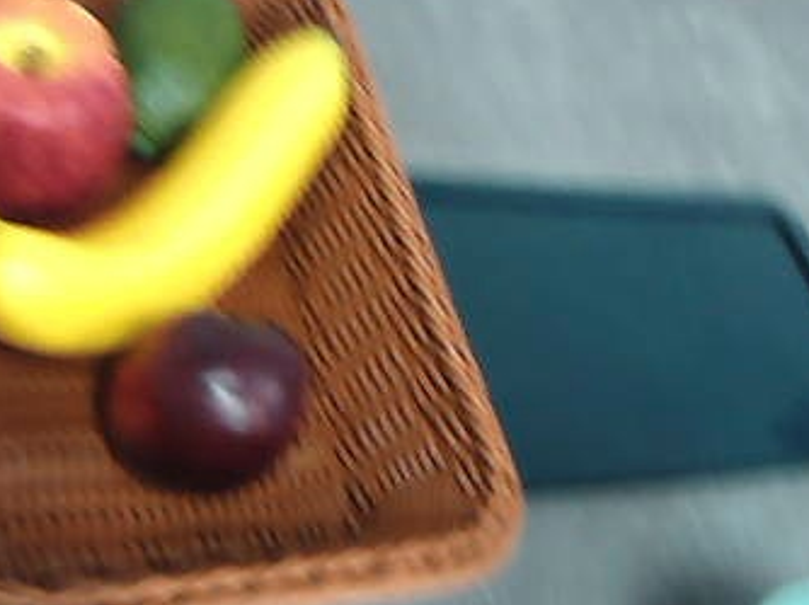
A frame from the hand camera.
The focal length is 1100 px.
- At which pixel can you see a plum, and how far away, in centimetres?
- [204, 400], 32.7 centimetres
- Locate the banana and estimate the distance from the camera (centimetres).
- [146, 219], 37.5 centimetres
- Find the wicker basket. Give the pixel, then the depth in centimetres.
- [398, 514], 37.7 centimetres
